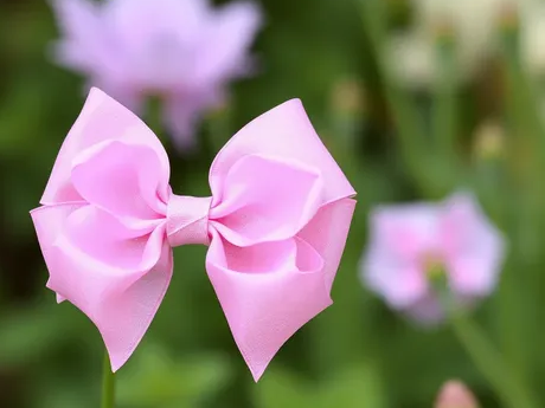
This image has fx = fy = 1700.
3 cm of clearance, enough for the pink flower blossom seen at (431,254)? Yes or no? no
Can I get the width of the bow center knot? about 1.2 cm
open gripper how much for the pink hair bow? about 7.8 cm
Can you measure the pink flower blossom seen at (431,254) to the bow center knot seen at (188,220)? about 28.1 cm
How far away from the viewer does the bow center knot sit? about 42.4 cm
